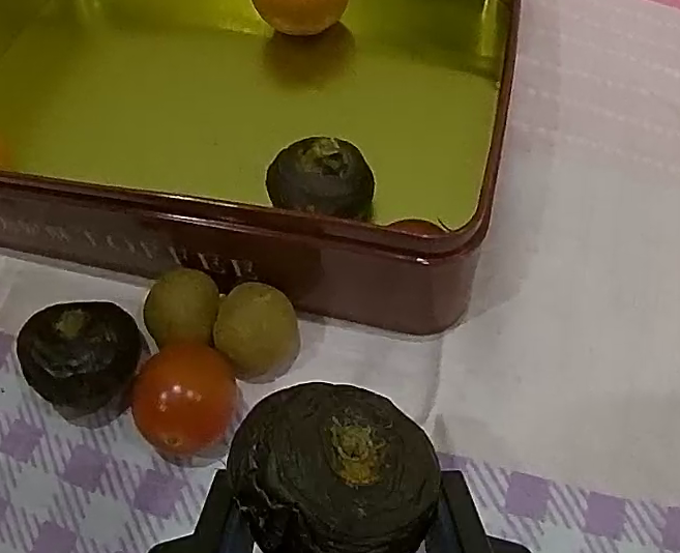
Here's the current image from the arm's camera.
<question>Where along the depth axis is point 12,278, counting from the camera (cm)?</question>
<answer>21.1</answer>
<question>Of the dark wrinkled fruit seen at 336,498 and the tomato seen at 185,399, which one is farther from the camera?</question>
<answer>tomato</answer>
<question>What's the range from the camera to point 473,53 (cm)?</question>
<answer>25.2</answer>
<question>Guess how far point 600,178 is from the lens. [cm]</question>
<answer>21.9</answer>
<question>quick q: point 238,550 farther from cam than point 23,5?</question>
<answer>no</answer>
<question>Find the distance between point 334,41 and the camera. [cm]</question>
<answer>25.9</answer>
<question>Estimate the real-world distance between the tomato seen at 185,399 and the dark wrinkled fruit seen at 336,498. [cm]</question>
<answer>7.1</answer>
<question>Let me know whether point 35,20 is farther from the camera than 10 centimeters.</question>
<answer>yes</answer>
